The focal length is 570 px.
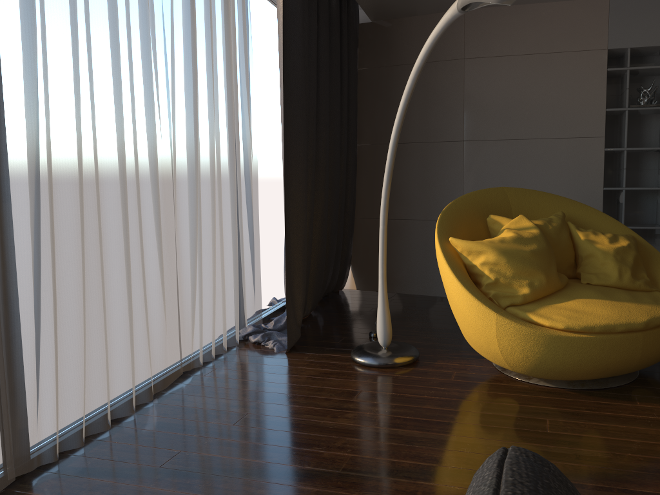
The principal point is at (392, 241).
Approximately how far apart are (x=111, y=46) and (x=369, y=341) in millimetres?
2246

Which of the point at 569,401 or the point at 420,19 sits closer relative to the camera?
the point at 569,401

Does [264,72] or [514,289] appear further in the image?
[264,72]

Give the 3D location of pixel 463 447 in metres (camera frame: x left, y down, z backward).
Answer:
(-0.28, 0.81, -2.22)

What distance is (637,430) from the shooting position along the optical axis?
7.76ft

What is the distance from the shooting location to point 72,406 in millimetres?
2192

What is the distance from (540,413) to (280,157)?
2.96 m

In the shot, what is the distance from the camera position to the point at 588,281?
314 centimetres

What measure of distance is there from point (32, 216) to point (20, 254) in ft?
0.45

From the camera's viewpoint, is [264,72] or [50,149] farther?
[264,72]

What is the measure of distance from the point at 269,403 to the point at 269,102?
8.26ft

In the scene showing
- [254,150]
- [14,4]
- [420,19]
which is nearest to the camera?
[14,4]

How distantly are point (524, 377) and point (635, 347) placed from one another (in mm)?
579

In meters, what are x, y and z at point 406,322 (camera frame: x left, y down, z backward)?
(-0.10, 0.60, -4.22)

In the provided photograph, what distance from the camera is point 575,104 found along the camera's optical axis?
4.67 meters

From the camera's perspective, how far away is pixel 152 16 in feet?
8.71

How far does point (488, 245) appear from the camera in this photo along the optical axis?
2919 mm

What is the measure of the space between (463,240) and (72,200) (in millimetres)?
1785

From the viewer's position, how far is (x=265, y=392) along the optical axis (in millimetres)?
2814

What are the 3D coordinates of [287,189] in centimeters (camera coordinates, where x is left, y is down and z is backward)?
(66, -33, -357)

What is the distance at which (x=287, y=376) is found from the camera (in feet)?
10.0

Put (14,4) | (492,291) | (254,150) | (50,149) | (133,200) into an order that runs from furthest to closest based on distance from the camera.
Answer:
1. (254,150)
2. (492,291)
3. (133,200)
4. (50,149)
5. (14,4)

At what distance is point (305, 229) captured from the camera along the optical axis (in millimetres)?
3706
